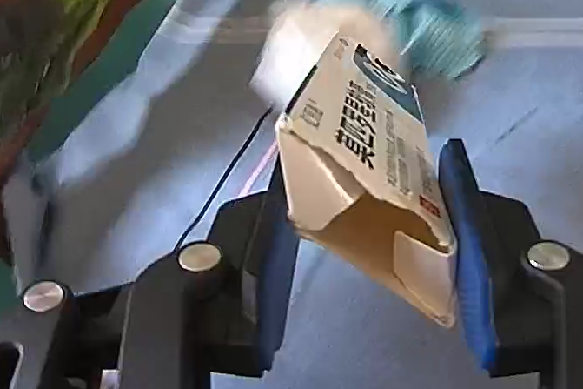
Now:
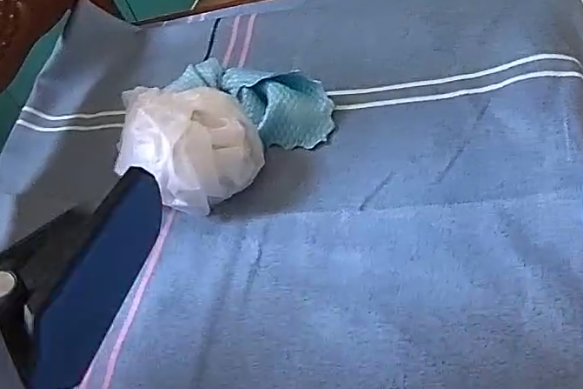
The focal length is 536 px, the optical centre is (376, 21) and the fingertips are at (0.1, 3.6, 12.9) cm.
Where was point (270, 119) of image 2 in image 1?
[418, 42]
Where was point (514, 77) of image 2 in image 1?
out of view
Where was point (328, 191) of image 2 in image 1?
[468, 119]
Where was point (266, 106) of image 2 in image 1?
[415, 28]
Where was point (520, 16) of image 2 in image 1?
out of view
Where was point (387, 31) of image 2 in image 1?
out of view
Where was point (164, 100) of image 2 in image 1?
[313, 12]
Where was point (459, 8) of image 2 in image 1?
out of view
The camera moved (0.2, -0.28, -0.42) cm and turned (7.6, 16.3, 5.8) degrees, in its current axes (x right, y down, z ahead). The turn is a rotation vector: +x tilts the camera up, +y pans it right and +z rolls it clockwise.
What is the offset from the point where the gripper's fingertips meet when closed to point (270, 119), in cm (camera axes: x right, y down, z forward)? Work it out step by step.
Match in image 1: (418, 42)
Lens distortion: small
Without the rotation = (418, 42) rotated by (-7.6, -16.3, -5.8) degrees = (269, 119)
Disparity in x = 269 - 270 = -1 px, too small to triangulate
Depth by eye ~ 30.0 cm
Right of the camera ~ -6.1 cm
Down from the camera ~ 5.7 cm
Offset = (right, down, depth) - fingertips = (-6.1, 5.7, 30.0) - (0.1, 3.6, 12.9) = (-6.2, 2.1, 17.1) cm
Is that point where the fingertips would close? no
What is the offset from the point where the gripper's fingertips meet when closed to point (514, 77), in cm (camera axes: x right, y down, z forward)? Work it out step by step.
Match in image 1: out of view, so can't triangulate
Depth by eye ~ 29.9 cm
Right of the camera ~ 7.9 cm
Down from the camera ~ 3.2 cm
Offset = (right, down, depth) - fingertips = (7.9, 3.2, 29.9) - (0.1, 3.6, 12.9) = (7.8, -0.4, 17.0) cm
Is that point where the fingertips would close? no
